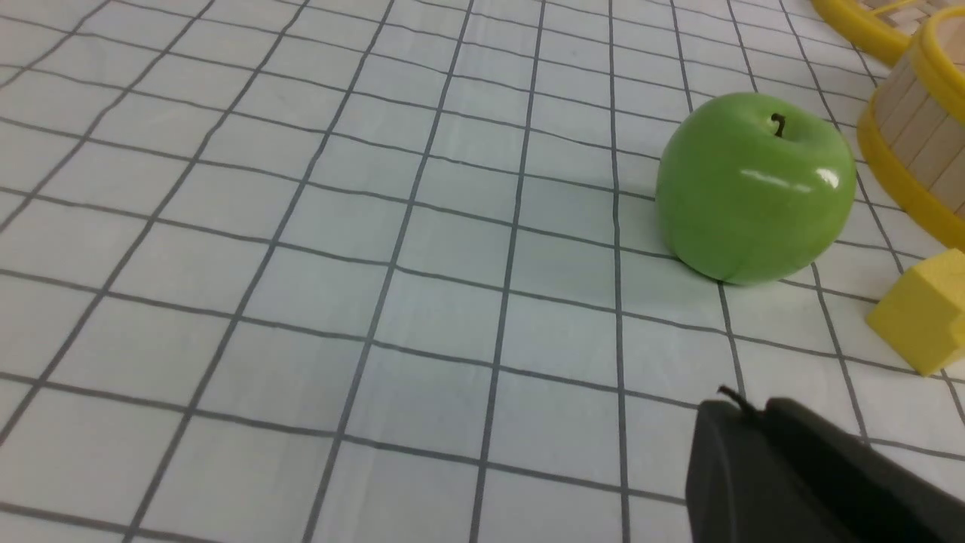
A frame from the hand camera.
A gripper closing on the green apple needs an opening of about 7.6 cm.
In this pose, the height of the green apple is 6.9 cm.
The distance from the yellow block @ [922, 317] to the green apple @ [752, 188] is 9.4 cm.
